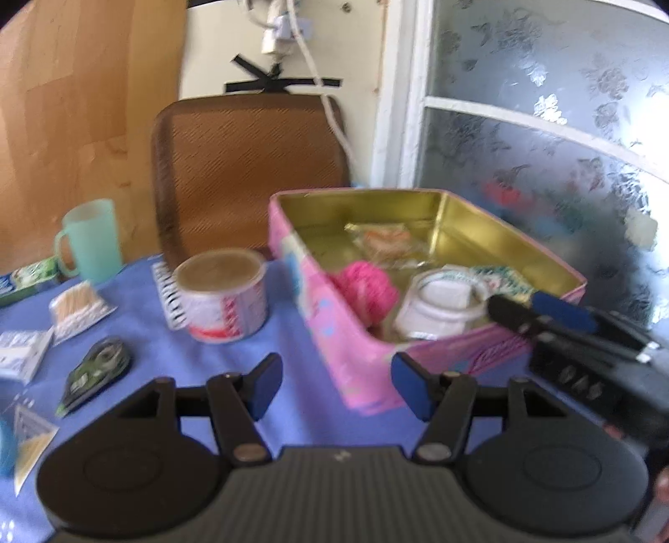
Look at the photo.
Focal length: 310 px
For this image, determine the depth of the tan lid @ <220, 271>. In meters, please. 0.256 meters.
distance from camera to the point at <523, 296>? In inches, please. Around 12.7 inches.
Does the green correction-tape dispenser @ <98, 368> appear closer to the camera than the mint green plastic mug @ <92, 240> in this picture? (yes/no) Yes
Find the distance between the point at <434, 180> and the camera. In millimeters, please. About 595 millimeters from the camera.
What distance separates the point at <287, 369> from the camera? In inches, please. It's roughly 9.2 inches from the lens.
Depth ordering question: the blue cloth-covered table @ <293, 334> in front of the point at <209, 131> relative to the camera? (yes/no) Yes
